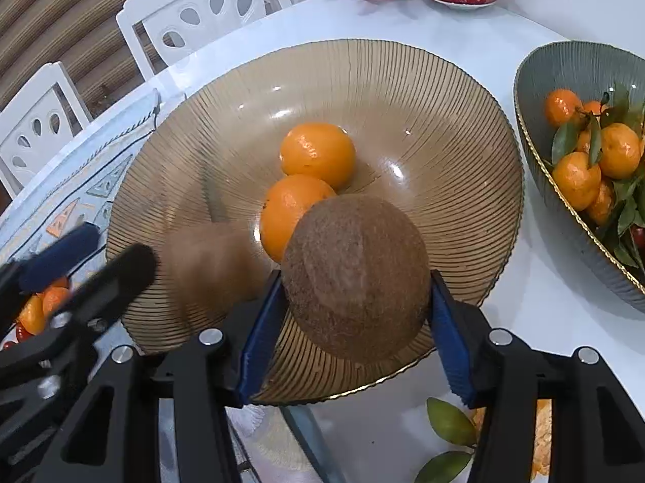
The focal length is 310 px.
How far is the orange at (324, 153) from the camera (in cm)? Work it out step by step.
True span ~ 5.3 cm
Edge pixels: (282, 141), (355, 163)
Span in the image = sqrt((355 - 282)**2 + (163 - 141)**2) = 76 px
Distance = focal length * true span / span in the image = 310 * 5.3 / 76 = 21.6 cm
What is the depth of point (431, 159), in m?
0.22
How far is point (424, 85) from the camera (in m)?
0.22
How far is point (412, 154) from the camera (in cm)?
23.0
